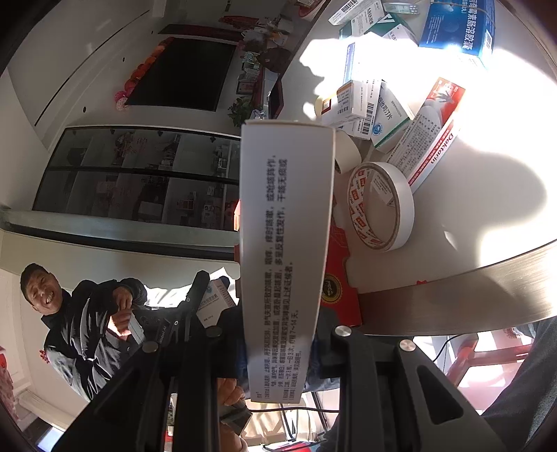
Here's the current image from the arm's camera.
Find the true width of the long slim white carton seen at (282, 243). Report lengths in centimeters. That'd be about 2.7 cm.
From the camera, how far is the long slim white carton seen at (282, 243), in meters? That's 0.065 m.
